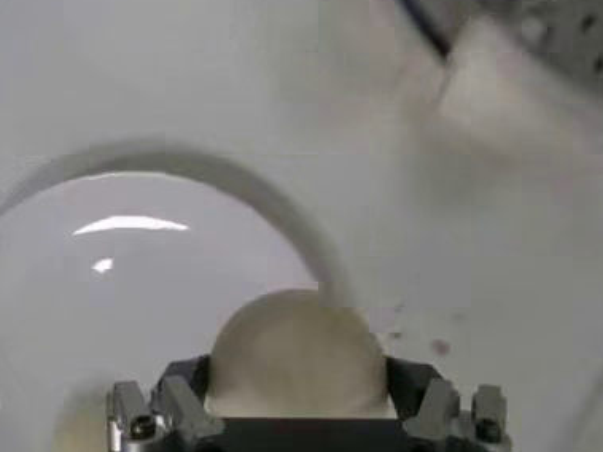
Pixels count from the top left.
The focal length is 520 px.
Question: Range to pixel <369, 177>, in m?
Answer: Roughly 0.434 m.

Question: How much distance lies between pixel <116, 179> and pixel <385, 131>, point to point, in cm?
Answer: Best guess: 21.6 cm.

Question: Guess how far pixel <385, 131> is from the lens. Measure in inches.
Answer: It's about 17.0 in away.

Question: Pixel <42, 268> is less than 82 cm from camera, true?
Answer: yes

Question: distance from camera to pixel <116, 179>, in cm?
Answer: The depth is 38.3 cm.

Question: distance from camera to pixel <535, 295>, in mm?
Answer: Roughly 464 mm.

